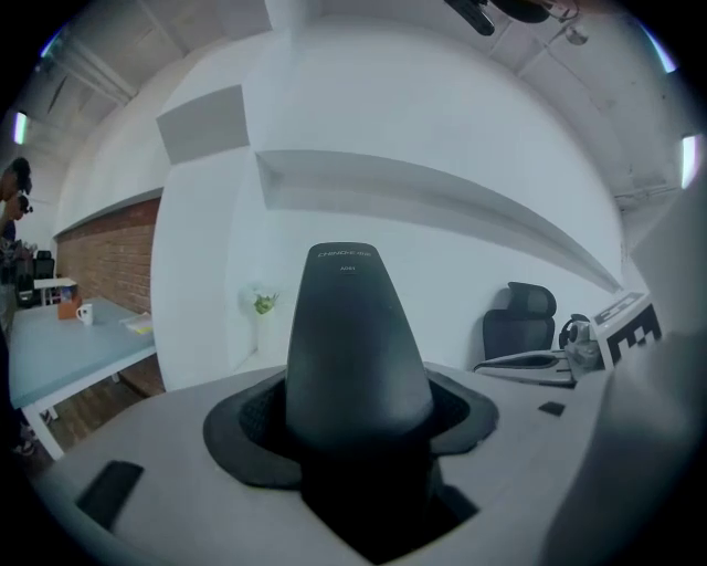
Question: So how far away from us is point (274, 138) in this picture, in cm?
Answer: About 41.2 cm from the camera.

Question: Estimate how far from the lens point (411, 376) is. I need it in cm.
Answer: Approximately 7.0 cm.

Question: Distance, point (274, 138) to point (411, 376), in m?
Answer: Close to 0.678 m.

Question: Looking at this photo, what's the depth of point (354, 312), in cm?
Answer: I'd estimate 9.0 cm.

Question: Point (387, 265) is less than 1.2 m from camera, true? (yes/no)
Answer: Yes

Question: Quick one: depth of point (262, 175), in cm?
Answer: About 48.8 cm.

